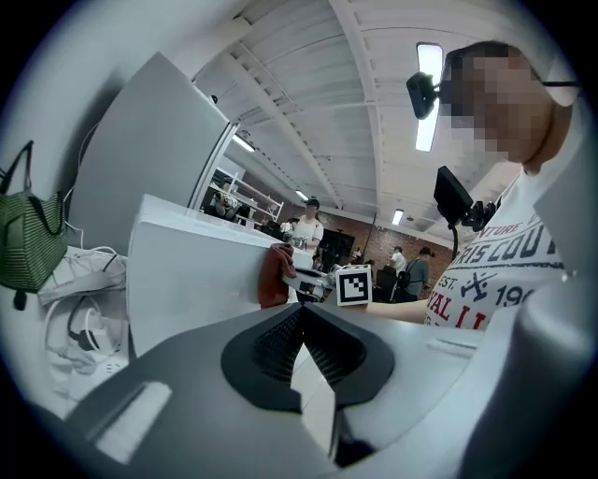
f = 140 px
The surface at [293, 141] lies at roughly 2.45 meters from the camera.
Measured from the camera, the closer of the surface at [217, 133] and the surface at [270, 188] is the surface at [217, 133].
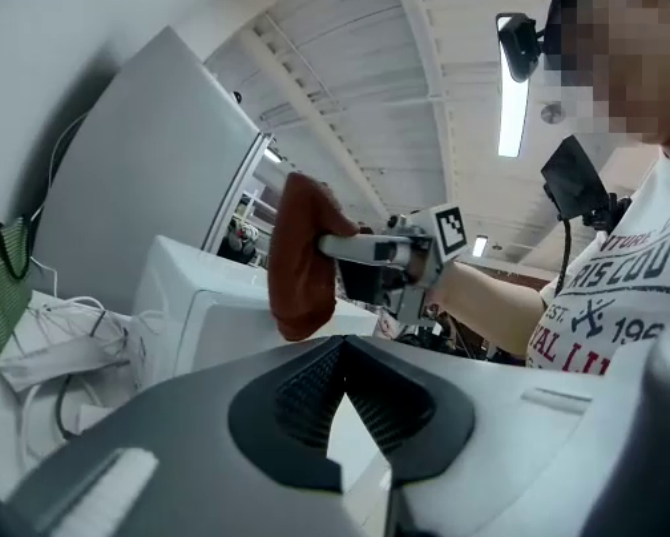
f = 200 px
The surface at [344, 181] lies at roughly 3.73 meters from the camera.
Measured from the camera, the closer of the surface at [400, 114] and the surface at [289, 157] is the surface at [400, 114].
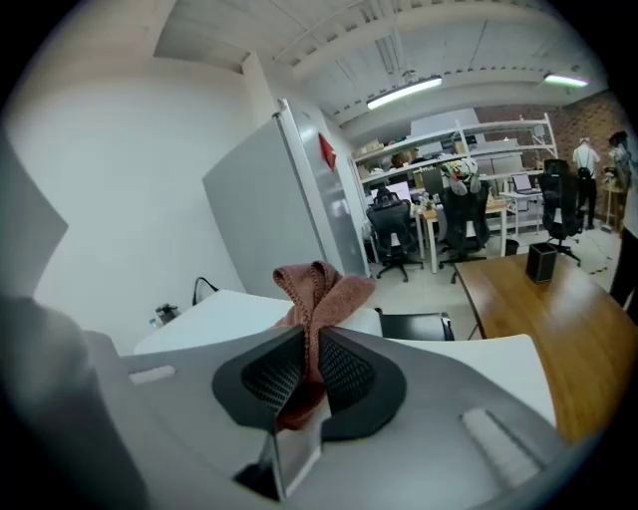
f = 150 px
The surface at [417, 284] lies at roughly 1.63 meters from the camera.
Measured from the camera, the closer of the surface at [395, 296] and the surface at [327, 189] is the surface at [327, 189].
